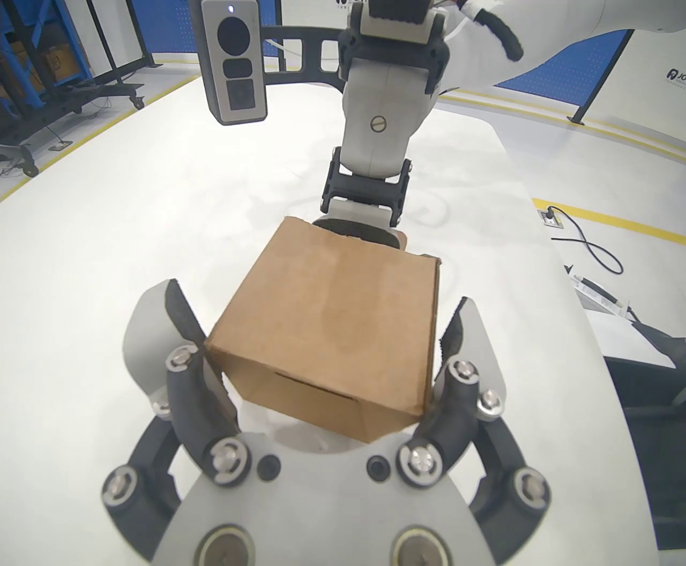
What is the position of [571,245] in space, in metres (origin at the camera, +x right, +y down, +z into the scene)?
(1.196, -0.205, 1.192)

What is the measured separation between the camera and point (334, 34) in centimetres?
16.5

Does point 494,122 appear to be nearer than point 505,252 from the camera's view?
No

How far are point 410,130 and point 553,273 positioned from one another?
8.85 inches

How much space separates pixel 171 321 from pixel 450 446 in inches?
3.63

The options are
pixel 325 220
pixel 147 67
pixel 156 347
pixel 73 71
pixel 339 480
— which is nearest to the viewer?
pixel 339 480

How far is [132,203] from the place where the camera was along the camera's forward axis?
0.832ft

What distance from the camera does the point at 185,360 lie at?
80 mm

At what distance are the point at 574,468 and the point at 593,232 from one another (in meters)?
1.738

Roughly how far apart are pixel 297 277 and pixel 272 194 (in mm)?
208

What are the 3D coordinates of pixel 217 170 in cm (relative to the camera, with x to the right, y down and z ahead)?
(-13.1, -13.9, 30.0)

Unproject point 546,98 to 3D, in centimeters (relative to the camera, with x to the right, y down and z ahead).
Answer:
(215.1, -186.2, 231.4)

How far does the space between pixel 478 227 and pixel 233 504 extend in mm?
317

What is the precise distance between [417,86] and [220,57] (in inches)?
4.36

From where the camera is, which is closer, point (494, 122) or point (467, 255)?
point (467, 255)

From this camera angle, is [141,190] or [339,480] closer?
[339,480]

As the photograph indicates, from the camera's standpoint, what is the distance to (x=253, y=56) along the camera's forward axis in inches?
5.65

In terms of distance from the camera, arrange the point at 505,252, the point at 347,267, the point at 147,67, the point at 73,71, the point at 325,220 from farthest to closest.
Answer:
the point at 147,67, the point at 73,71, the point at 505,252, the point at 325,220, the point at 347,267

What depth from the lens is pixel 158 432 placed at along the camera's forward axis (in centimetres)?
7.7

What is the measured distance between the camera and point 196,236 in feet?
0.765

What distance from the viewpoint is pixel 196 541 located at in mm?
45

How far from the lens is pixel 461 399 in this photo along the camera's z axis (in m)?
0.075

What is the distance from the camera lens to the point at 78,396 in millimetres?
144
